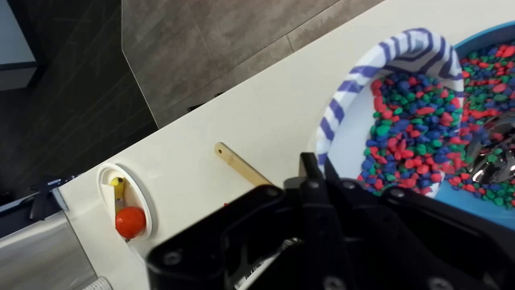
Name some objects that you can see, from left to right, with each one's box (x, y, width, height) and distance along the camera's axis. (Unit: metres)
1. white oval plate: [97, 163, 55, 75]; 0.753 m
2. yellow banana: [110, 177, 15, 37]; 0.740 m
3. red tomato: [115, 207, 31, 32]; 0.717 m
4. wooden utensil: [214, 142, 58, 44]; 0.506 m
5. blue tray: [435, 21, 80, 209]; 0.281 m
6. shiny metal spoon: [467, 112, 48, 71]; 0.278 m

